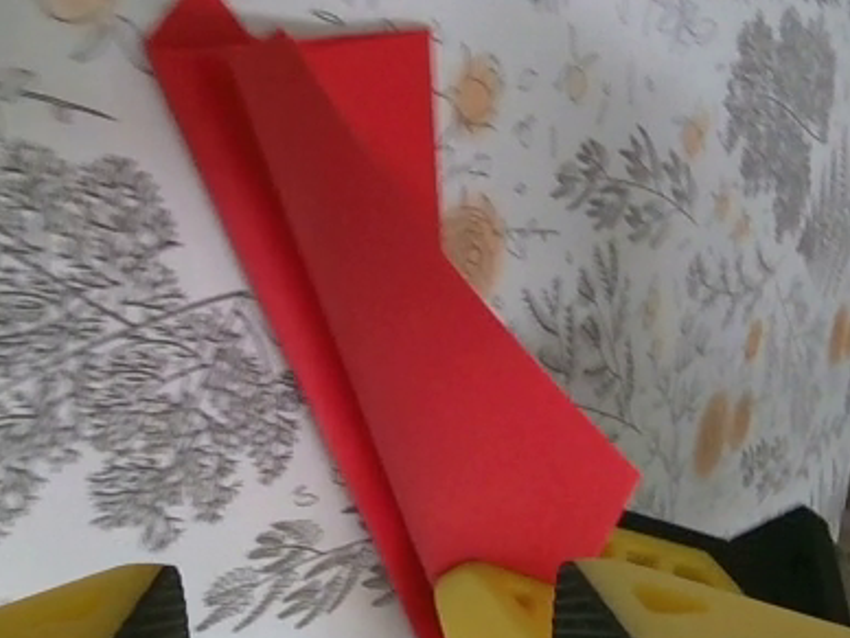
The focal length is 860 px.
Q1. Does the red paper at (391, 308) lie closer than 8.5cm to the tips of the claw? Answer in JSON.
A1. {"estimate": true}

